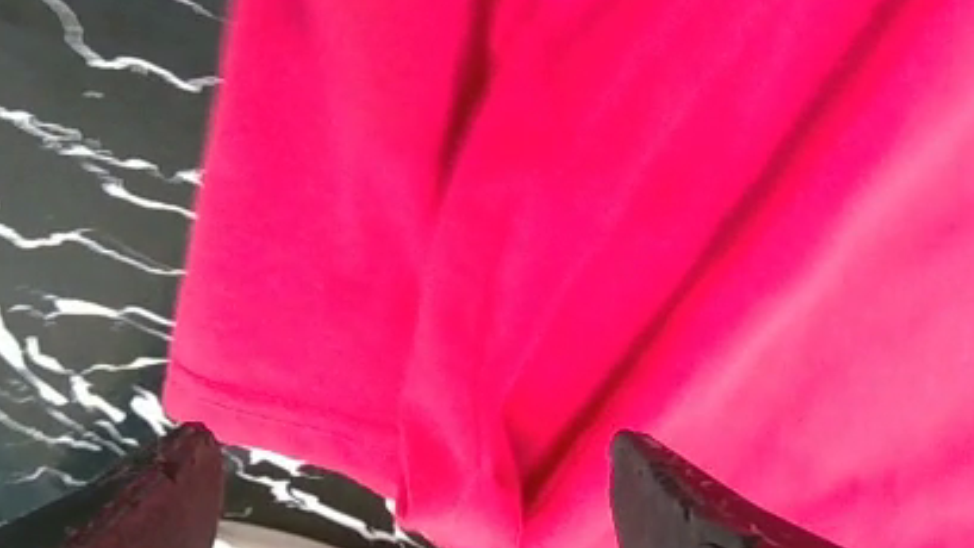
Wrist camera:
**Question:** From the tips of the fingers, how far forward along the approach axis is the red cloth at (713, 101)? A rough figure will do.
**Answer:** Approx. 5 centimeters.

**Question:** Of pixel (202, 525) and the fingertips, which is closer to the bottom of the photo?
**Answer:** Pixel (202, 525).

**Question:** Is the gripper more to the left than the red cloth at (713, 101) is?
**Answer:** Yes.

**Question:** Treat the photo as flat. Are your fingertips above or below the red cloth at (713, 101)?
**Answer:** Below.

